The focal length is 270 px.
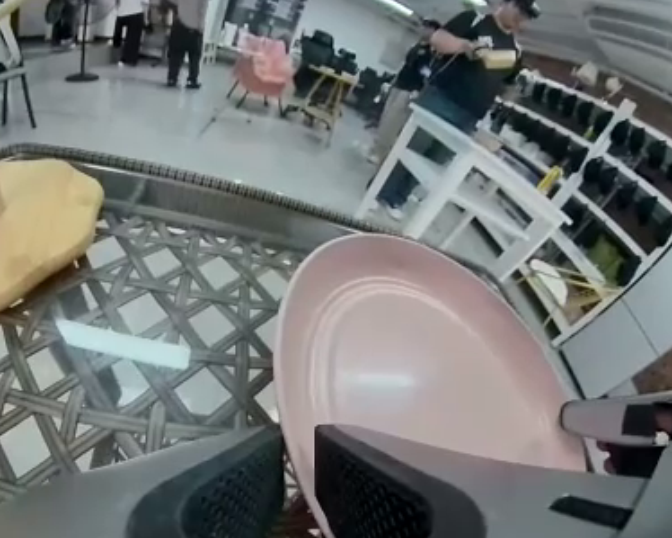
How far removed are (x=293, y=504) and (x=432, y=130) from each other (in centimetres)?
129.6

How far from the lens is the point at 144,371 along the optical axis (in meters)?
0.109

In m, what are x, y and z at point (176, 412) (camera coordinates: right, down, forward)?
(-0.074, 0.068, 0.104)

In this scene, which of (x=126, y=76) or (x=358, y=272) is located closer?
(x=358, y=272)

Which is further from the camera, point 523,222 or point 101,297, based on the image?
point 523,222

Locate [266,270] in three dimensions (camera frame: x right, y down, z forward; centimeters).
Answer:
(-5.1, 0.1, 19.7)

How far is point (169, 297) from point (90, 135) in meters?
2.120

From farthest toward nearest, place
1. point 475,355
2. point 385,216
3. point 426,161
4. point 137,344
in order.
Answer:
point 385,216 > point 426,161 > point 475,355 > point 137,344

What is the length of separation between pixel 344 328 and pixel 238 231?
0.124 m

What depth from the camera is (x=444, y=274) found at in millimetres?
194

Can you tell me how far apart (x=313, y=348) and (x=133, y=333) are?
98mm

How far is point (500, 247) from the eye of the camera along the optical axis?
2.902 metres

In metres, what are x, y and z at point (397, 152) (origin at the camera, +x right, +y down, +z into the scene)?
(0.325, -0.600, 1.362)

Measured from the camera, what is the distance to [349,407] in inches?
5.07

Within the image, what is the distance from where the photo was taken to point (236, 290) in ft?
0.565

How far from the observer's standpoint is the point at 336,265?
5.98 inches

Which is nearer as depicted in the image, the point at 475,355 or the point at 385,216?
the point at 475,355

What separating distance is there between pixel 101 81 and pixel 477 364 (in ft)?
13.194

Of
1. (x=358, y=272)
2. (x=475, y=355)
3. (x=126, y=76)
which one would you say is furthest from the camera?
(x=126, y=76)

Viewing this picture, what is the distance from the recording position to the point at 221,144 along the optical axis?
6.144 feet

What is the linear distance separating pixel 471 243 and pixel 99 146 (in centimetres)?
313.9

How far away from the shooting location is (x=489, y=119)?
3.033 meters

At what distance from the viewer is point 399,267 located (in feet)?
0.599
